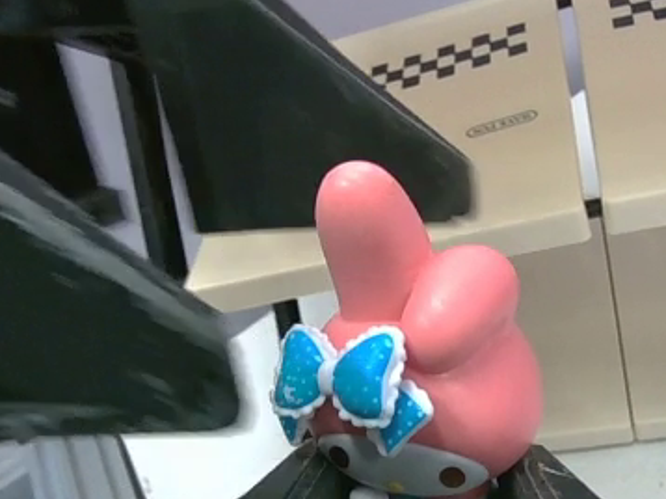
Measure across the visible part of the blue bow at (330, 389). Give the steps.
Actual size ≈ 2.5 cm
Opposite edges: (274, 387), (425, 393)
Apparent size = √((425 - 274)² + (393 - 387)²) = 151 px
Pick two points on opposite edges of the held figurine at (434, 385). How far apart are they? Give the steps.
Actual size ≈ 4.6 cm
Opposite edges: (282, 349), (540, 411)
Apparent size = √((540 - 282)² + (411 - 349)²) = 265 px
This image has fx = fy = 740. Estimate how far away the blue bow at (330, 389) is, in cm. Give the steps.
Distance from the camera = focal length · actual size / apparent size = 740 · 2.5 / 151 = 12.3 cm
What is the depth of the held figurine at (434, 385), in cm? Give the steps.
Distance from the camera = focal length · actual size / apparent size = 740 · 4.6 / 265 = 12.8 cm
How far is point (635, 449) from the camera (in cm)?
51.0
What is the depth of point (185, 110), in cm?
17.4
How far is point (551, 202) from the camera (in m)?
0.35
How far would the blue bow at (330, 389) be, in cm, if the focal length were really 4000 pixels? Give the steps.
Distance from the camera = focal length · actual size / apparent size = 4000 · 2.5 / 151 = 66.2 cm
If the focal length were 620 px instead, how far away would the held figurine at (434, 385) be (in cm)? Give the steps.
Distance from the camera = focal length · actual size / apparent size = 620 · 4.6 / 265 = 10.8 cm
